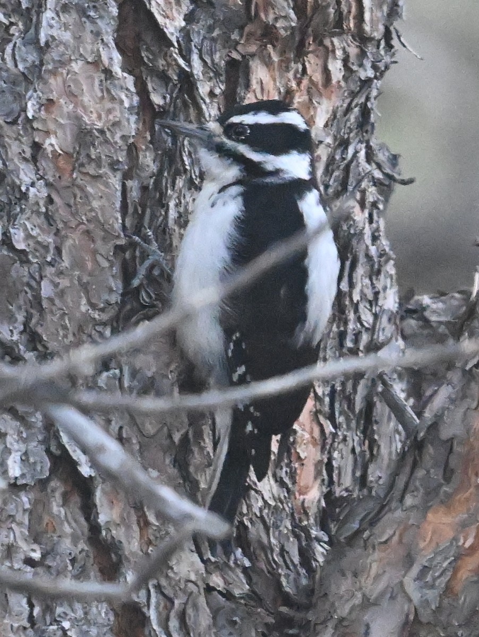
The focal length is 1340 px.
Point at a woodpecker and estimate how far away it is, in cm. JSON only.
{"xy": [277, 300], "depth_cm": 57.6}
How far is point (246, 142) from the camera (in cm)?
58.3
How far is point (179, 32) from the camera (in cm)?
55.8
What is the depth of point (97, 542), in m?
0.539
